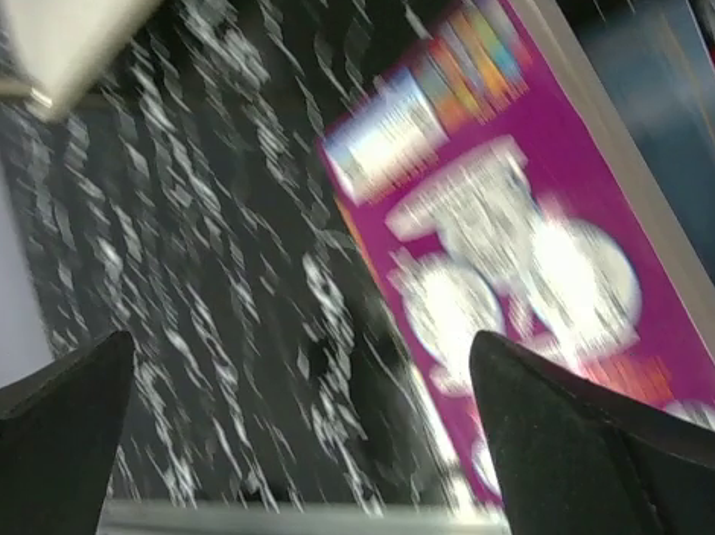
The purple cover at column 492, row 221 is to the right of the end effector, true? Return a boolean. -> true
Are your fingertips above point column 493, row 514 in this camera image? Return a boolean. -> True.
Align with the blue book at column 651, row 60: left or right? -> My answer: right.
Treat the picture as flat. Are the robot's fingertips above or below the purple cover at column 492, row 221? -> The robot's fingertips appear below the purple cover at column 492, row 221 in the picture.
